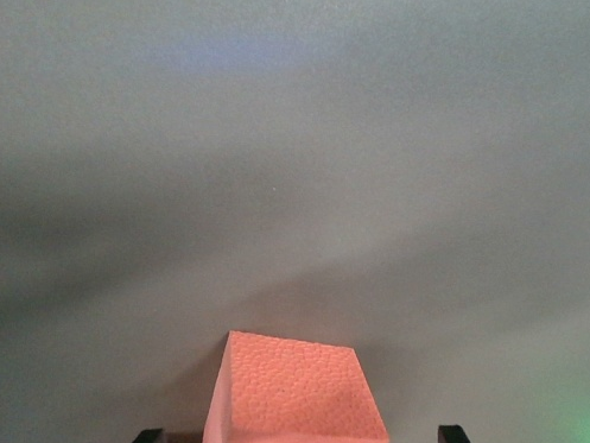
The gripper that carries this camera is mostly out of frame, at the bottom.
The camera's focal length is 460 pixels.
<question>From this vantage point, how far off is the red-pink block at (x=297, y=436)?
A: 22.2 centimeters
B: 15.6 centimeters</question>
<answer>B: 15.6 centimeters</answer>
